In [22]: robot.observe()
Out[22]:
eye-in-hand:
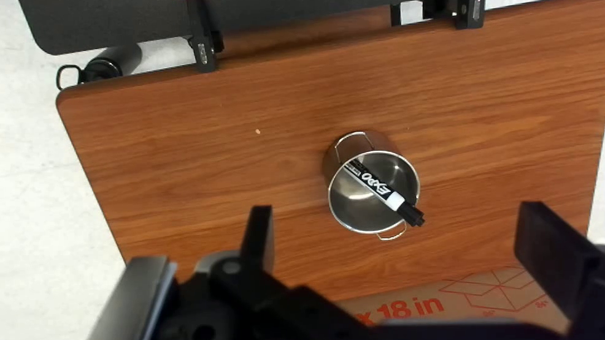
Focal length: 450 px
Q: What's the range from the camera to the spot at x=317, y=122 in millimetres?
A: about 491 mm
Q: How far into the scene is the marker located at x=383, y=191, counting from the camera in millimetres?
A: about 465 mm
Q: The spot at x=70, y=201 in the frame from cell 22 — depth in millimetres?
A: about 1454 mm
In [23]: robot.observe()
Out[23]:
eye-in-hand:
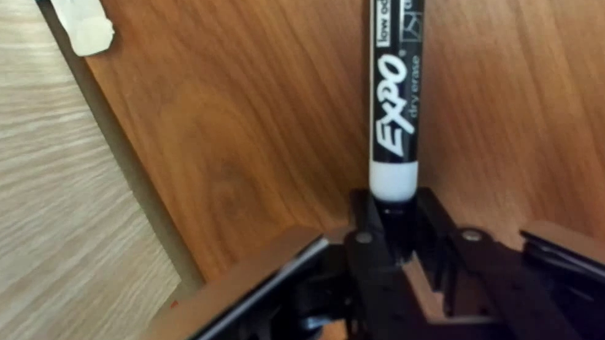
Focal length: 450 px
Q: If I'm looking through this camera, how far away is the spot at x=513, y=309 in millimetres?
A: about 87 mm
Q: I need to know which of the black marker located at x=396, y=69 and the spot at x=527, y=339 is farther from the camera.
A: the black marker located at x=396, y=69
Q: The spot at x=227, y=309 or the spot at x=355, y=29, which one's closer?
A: the spot at x=227, y=309
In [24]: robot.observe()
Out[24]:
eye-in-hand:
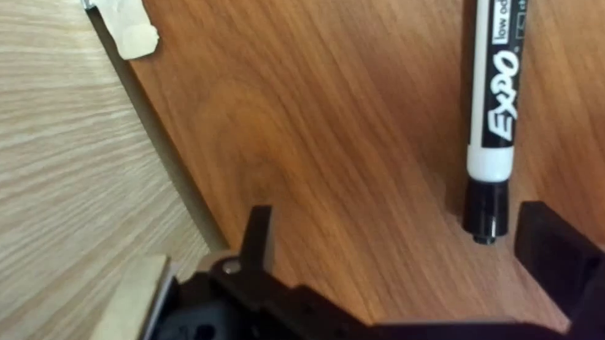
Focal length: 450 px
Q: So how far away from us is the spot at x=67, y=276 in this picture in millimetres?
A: about 140 mm
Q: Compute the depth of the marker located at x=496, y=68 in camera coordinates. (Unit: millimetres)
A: about 167 mm
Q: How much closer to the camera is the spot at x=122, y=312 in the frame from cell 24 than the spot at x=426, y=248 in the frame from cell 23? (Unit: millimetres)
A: 53 mm
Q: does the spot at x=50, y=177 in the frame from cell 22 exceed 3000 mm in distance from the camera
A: no
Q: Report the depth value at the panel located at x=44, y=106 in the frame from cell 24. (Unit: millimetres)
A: about 158 mm
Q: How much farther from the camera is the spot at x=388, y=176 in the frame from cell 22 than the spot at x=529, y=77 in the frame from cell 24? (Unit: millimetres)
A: 334 mm
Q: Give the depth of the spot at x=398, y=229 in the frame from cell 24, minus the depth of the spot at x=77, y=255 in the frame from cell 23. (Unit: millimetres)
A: 47 mm
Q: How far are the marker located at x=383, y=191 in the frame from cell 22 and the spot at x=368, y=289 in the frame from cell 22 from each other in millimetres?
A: about 201 mm
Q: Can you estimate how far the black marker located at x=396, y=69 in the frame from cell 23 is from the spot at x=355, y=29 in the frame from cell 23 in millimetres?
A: about 28 mm
